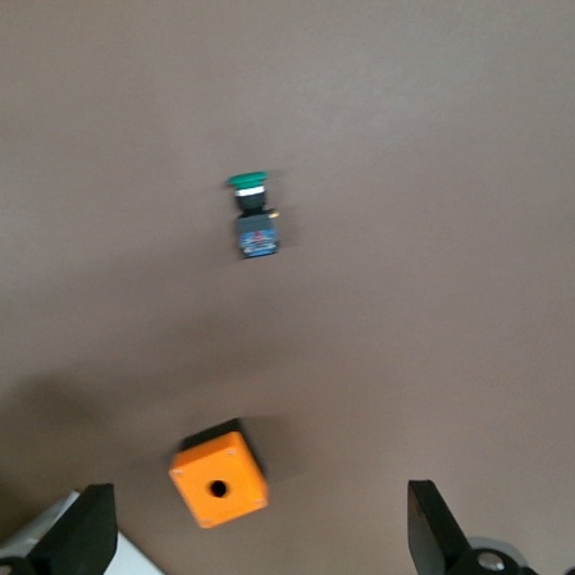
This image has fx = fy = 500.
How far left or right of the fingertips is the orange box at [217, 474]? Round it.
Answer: 7 centimeters left
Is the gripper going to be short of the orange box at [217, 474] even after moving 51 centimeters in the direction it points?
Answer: No
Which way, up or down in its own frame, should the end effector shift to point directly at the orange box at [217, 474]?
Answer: Down
